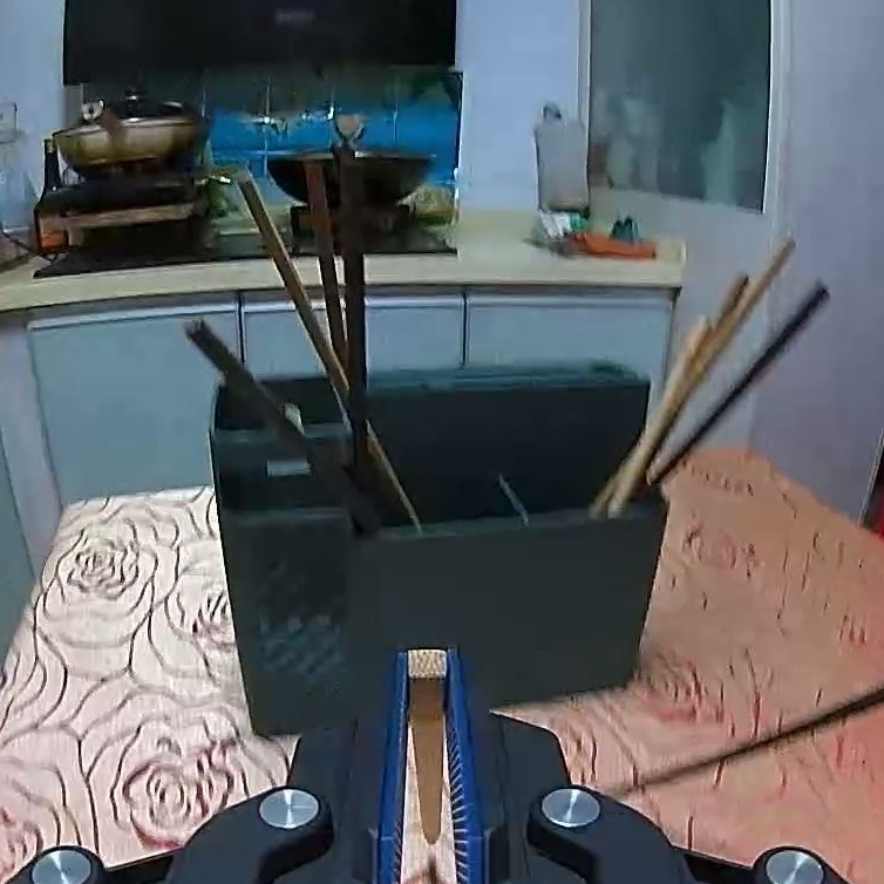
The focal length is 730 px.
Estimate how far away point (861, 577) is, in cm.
47.9
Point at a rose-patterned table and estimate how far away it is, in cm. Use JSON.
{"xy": [827, 770], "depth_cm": 31.4}
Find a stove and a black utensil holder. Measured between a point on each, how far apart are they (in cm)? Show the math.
Stove: pixel (137, 209), depth: about 111.6 cm
Black utensil holder: pixel (451, 590), depth: about 32.6 cm
Difference across the image: about 73.0 cm
Depth difference = 111.6 - 32.6 = 79.0 cm
Straight-line distance = sqrt(difference across the image^2 + depth difference^2) = sqrt(73.0^2 + 79.0^2) = 107.6 cm
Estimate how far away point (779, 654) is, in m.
0.403
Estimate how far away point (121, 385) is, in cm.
112.7
